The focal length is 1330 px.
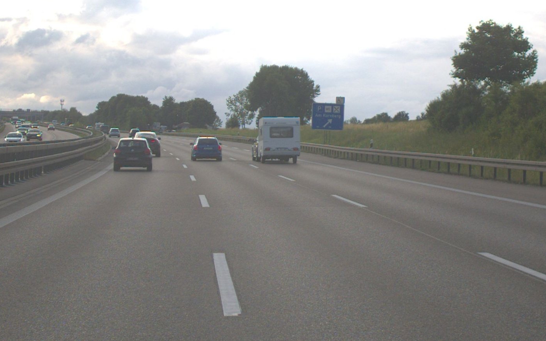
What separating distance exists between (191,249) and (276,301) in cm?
550

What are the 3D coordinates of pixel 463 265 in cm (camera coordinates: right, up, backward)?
(225, -111, -1581)

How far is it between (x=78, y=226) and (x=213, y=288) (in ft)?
28.2

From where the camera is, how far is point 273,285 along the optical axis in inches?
530

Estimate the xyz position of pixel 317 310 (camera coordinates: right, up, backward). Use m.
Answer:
(0.39, -1.21, -11.59)

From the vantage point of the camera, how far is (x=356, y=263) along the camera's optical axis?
16.0 metres

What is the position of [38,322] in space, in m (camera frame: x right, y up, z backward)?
(-1.88, -1.21, -10.70)

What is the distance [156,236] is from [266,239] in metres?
1.75

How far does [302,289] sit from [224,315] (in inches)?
84.6

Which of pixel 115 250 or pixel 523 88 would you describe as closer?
pixel 115 250

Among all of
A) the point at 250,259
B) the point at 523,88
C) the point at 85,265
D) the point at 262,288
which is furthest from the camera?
the point at 523,88

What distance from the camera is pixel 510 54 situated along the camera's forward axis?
77.4m

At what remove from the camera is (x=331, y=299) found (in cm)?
1239

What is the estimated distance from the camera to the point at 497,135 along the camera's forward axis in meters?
69.7

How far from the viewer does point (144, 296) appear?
12409 mm

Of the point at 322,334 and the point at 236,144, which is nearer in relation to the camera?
the point at 322,334

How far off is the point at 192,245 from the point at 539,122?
158 ft

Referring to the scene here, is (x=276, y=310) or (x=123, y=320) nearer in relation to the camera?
(x=123, y=320)

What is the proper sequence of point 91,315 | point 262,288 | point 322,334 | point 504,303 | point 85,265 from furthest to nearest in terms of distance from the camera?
point 85,265 → point 262,288 → point 504,303 → point 91,315 → point 322,334

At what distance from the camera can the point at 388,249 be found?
18.0 m

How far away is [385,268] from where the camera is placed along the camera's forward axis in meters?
15.3

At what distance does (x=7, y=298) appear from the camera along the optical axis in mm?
12262

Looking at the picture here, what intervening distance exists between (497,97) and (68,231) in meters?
56.9
